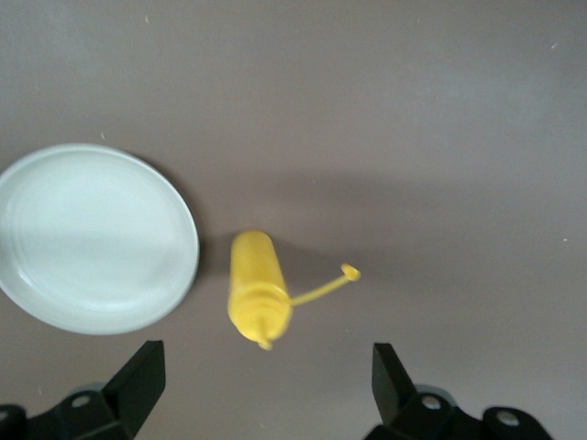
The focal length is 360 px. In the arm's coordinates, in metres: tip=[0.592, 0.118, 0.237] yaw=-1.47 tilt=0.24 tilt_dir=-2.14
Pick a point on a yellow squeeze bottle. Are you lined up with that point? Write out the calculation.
Yellow squeeze bottle: at (260, 302)
Going straight down, the gripper lands at: (242, 220)
Gap right in the picture ≈ 0.004 m
Gap up in the picture ≈ -0.029 m
Picture right, in the arm's axes = (cos(yaw), sin(yaw)) = (cos(-1.47), sin(-1.47)) = (0.101, -0.995)
Picture up, in the arm's axes = (-sin(yaw), cos(yaw)) = (0.995, 0.101)
Move = gap right · picture right + gap up · picture up = 0.004 · (0.101, -0.995) + (-0.029) · (0.995, 0.101) = (-0.028, -0.007) m
Goal = tip + move = (0.592, 0.118) + (-0.028, -0.007) = (0.564, 0.111) m
Length of the move = √((-0.028)² + (-0.007)²) = 0.029 m
Lined up (within 0.02 m)? 0.029 ≥ 0.02, so no
